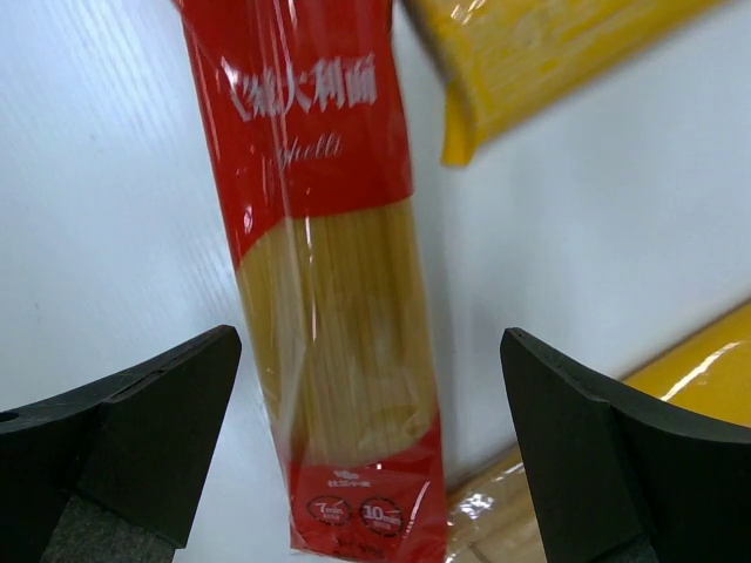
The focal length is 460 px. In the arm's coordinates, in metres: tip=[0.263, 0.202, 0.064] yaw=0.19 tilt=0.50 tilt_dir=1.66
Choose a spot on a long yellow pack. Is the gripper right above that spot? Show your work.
Long yellow pack: pixel (512, 55)
Where the gripper would land: (367, 323)
Gap right in the image ≈ 0.046 m
Gap up in the image ≈ 0.085 m
Image right, in the arm's axes = (cos(yaw), sin(yaw)) = (cos(0.19), sin(0.19)) = (0.982, 0.189)
Image up, in the arm's axes = (-sin(yaw), cos(yaw)) = (-0.189, 0.982)
Move = gap right × image right + gap up × image up = 0.046 × (0.982, 0.189) + 0.085 × (-0.189, 0.982) = (0.029, 0.092) m
Goal = tip + move = (0.263, 0.202) + (0.029, 0.092) = (0.292, 0.294) m
Length of the move = √(0.029² + 0.092²) = 0.096 m
Lined up (within 0.02 m)? 0.096 ≥ 0.02, so no
